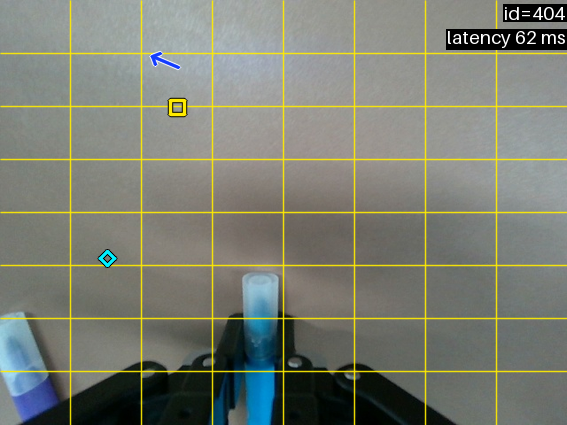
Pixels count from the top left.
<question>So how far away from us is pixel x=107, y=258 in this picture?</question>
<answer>Roughly 6.1 in.</answer>
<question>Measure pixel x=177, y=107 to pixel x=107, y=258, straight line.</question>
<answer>Roughly 2.9 in.</answer>
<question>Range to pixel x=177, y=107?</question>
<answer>Roughly 5.4 in.</answer>
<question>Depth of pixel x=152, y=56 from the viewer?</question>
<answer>Roughly 5.2 in.</answer>
